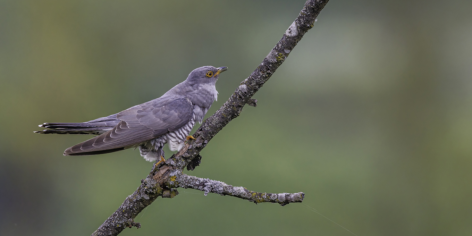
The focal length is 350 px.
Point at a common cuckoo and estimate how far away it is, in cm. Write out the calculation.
Position in the image: (148, 120)
Opposite edges: (64, 151), (217, 93)
Span in pixels = sqrt((217 - 64)^2 + (151 - 93)^2) = 164 px
Real span: about 29.2 cm
Distance from the camera = focal length * real span / span in pixels = 350 * 29.2 / 164 = 62.3 cm
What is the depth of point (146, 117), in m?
0.613
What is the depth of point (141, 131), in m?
0.588
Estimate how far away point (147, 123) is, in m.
0.603
